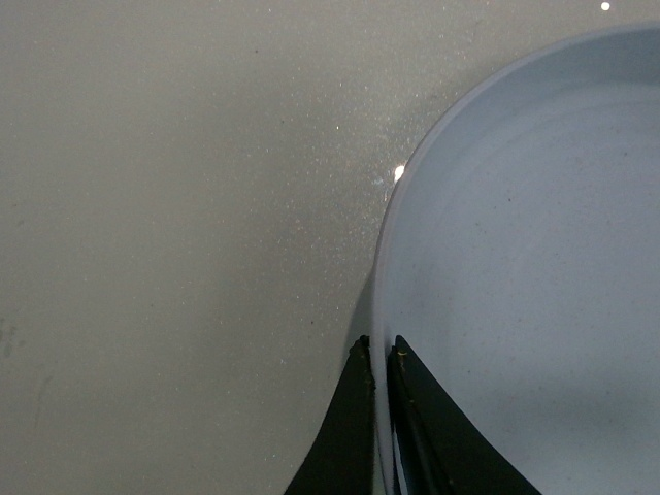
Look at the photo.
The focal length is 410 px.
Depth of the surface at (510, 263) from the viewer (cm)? It's about 11.6 cm away.
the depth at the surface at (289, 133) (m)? Around 0.137 m.
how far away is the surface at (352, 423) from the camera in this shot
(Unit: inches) 2.8 in or so.
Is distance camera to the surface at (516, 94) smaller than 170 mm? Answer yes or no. Yes.
